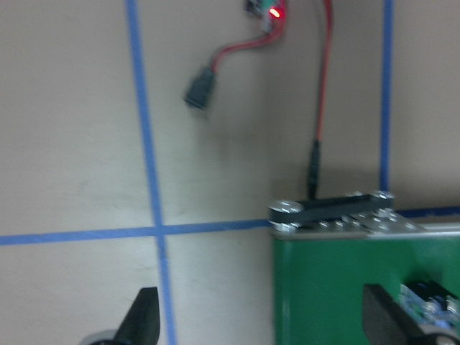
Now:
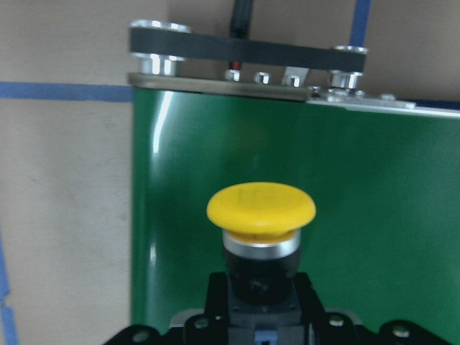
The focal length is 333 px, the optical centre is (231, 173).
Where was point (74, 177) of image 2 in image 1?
[240, 275]
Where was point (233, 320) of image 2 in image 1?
moved
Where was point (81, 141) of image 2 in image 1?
[244, 254]
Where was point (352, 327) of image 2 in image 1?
on the gripper
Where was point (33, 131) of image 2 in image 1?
[218, 251]
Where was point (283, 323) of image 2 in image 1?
out of view
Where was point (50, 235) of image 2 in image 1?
[225, 311]
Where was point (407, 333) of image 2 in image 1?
on the gripper
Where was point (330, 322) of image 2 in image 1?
on the gripper
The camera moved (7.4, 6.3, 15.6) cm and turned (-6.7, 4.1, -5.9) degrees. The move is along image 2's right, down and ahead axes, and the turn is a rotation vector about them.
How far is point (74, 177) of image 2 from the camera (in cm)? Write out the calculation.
Same point in image 1: (240, 275)
Lens distortion: small
Corrected for the turn = (240, 275) rotated by (6.7, -4.1, 5.9) degrees = (208, 233)
Parallax in x = 208 - 74 = 134 px
Pixels from centre = 208 - 231 = -23 px
Depth = (focal length * move right - pixels from centre * move ahead) / parallax = (333 * 7.4 - (-23) * 15.6) / 134 = (2464.2 - (-358.8)) / 134 = 2823 / 134 = 21.1 cm
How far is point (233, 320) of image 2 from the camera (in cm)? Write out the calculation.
Same point in image 1: it moved, so can't triangulate
Estimated depth: about 11.4 cm
